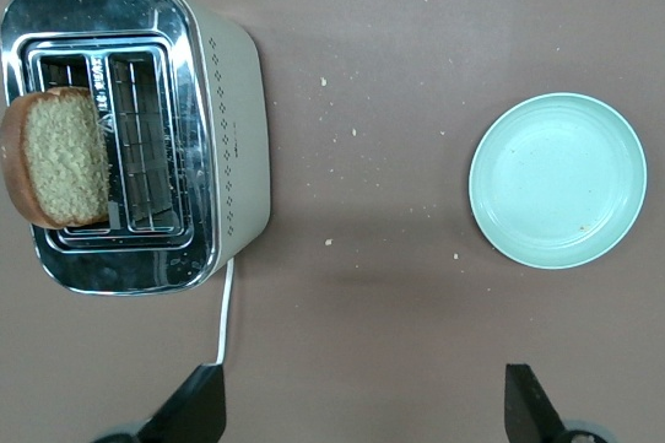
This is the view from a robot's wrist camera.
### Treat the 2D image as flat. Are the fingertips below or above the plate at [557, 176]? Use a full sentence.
The fingertips appear below the plate at [557, 176] in the 2D image.

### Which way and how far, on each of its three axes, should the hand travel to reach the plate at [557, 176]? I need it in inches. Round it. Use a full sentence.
Head 8 inches to the right, 2 inches up and 15 inches forward.

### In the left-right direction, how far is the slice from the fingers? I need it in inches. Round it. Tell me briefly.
It comes to 9 inches to the left.

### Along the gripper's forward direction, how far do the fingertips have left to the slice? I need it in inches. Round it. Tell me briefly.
Close to 7 inches.

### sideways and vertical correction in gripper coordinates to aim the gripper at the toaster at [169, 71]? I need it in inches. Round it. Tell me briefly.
You'd move 6 inches to the left and 5 inches up.

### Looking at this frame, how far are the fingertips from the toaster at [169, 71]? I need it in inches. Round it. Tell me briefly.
roughly 11 inches

